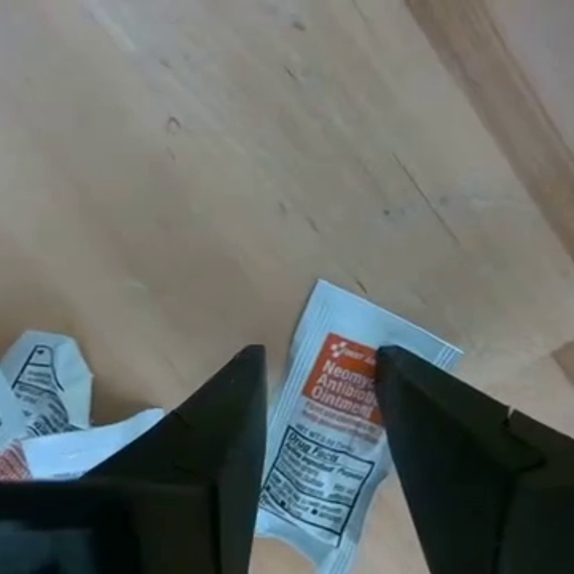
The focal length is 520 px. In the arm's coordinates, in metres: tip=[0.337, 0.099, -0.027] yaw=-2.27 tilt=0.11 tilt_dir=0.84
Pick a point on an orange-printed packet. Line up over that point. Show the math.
Orange-printed packet: at (322, 343)
Spot straight below the gripper: (338, 374)
Offset right in the image ≈ -0.003 m
Offset up in the image ≈ 0.017 m
Image right, in the arm's axes = (cos(yaw), sin(yaw)) = (cos(-2.27), sin(-2.27)) = (-0.644, -0.765)
Image up, in the arm's axes = (-sin(yaw), cos(yaw)) = (0.765, -0.644)
Move = offset right * image right + offset up * image up = -0.003 * (-0.644, -0.765) + 0.017 * (0.765, -0.644) = (0.015, -0.009) m
New position = tip + move = (0.337, 0.099) + (0.015, -0.009) = (0.352, 0.090) m
Length of the move = sqrt(0.015^2 + (-0.009)^2) = 0.017 m
Lined up before moving (within 0.02 m)? 0.017 < 0.02, so yes
